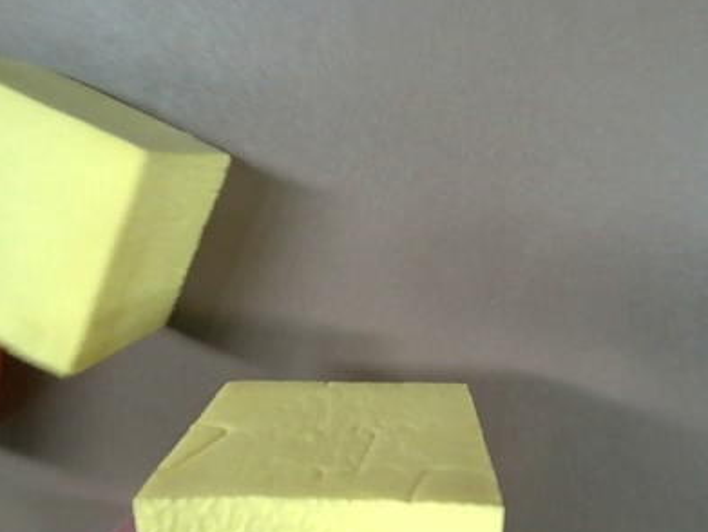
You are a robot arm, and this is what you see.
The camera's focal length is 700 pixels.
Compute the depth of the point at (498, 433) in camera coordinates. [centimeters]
About 21.7cm

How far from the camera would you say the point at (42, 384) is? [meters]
About 0.239m

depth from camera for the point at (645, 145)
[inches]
About 7.8in

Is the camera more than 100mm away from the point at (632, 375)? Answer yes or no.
Yes

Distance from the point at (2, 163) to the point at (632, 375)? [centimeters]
About 17.9cm

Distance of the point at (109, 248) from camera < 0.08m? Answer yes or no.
No

